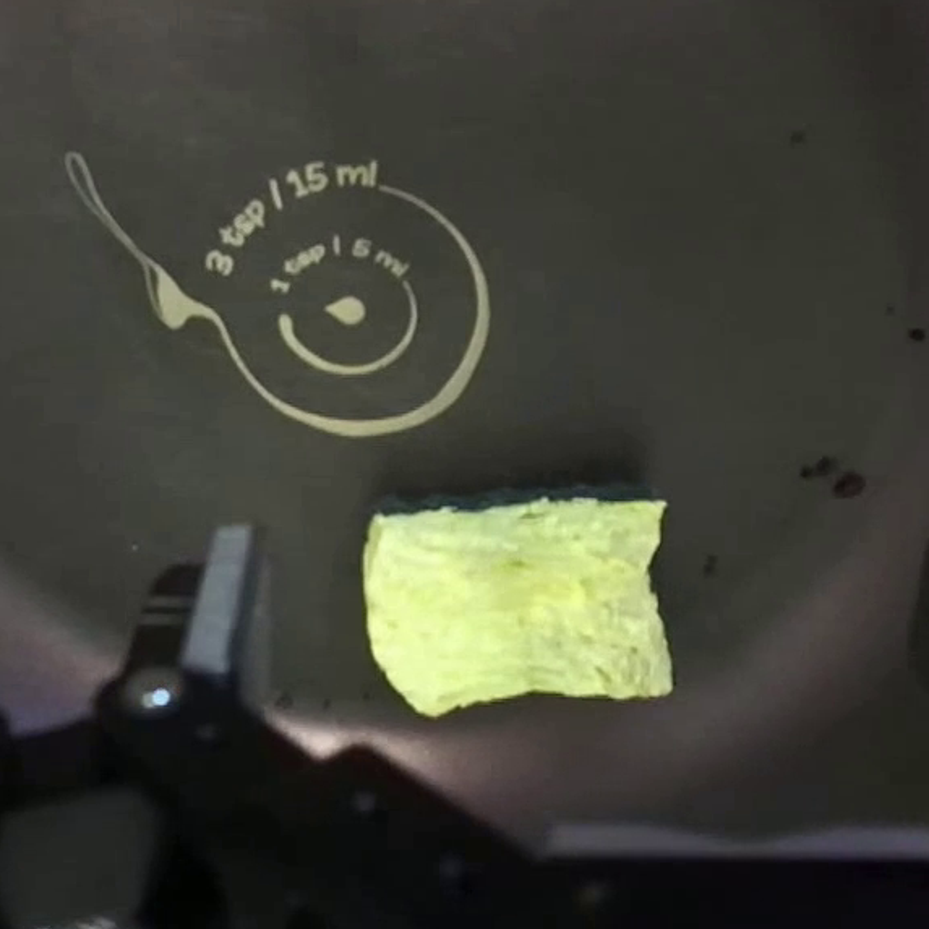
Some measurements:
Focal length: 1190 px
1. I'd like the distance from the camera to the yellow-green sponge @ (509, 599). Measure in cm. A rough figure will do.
25
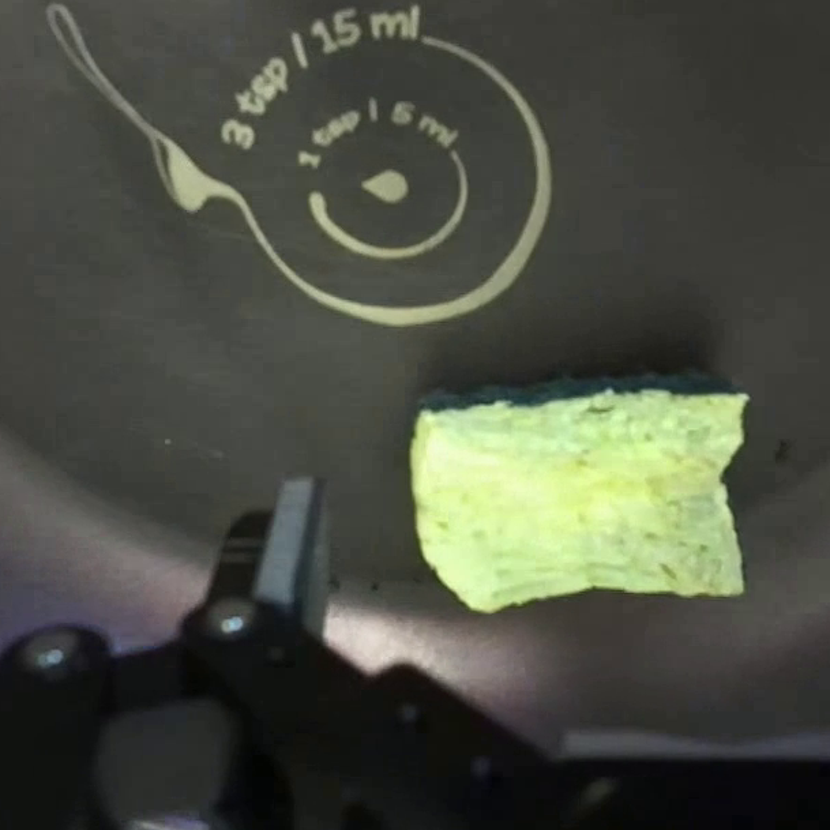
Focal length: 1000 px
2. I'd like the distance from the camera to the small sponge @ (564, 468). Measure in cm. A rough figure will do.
19
